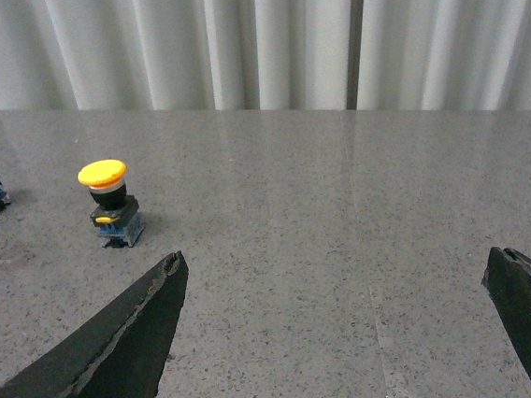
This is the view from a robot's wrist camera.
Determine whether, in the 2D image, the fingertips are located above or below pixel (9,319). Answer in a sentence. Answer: The fingertips appear above pixel (9,319) in the 2D image.
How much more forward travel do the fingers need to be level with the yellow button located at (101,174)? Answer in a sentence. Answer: Projected onto the approach axis, the distance from the fingertips to the yellow button located at (101,174) comes to 19.8 centimetres.
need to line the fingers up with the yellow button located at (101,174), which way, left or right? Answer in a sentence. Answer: From the hand's current position, the yellow button located at (101,174) is to the left.
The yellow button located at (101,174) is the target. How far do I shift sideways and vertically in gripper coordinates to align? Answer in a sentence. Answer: To line the gripper up with the yellow button located at (101,174) in its own frame, it should move 17.4 centimetres to the left and 8.5 centimetres down.
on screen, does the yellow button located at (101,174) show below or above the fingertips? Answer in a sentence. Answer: In the frame, the yellow button located at (101,174) is above the fingertips.
